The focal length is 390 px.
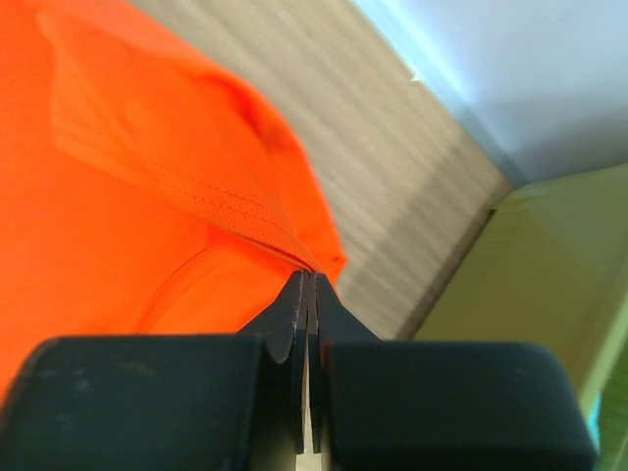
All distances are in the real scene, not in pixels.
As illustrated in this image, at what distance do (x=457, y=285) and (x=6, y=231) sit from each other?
0.32 meters

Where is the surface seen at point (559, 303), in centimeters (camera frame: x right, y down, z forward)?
(14.6, 4.1, 22.8)

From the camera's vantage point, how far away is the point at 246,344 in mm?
36

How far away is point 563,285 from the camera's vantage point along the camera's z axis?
235 millimetres

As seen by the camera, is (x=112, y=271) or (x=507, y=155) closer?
(x=112, y=271)

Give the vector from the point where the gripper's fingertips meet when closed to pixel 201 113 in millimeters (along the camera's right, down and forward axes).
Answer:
(-70, -96, 95)

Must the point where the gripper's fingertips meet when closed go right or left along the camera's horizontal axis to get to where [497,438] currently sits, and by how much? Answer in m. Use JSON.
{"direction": "right", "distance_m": 0.017}

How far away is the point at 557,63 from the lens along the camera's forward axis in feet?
1.01

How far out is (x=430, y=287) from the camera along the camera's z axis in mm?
351

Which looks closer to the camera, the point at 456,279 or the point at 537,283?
the point at 537,283

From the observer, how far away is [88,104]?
22.7 centimetres

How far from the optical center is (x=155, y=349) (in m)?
0.03

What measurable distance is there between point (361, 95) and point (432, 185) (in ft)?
0.34

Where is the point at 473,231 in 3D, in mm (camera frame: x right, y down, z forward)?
(154, -4, 374)

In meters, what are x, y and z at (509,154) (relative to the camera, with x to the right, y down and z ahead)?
(0.211, -0.088, 0.415)

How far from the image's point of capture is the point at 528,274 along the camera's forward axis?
26.7 centimetres

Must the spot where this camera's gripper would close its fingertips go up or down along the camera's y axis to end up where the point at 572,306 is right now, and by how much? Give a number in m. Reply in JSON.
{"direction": "down", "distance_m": 0.023}

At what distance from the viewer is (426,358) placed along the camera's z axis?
34 millimetres

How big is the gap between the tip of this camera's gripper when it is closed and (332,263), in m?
0.15

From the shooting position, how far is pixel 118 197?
0.25 meters

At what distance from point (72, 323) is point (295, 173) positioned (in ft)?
0.59

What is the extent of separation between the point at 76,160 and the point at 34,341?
117mm

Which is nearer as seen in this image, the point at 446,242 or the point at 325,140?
the point at 325,140

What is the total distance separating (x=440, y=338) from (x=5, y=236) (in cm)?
29.7

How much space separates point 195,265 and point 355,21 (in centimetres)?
23.8

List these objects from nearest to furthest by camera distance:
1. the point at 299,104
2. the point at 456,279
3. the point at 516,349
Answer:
the point at 516,349 → the point at 299,104 → the point at 456,279

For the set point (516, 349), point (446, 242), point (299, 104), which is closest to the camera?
point (516, 349)
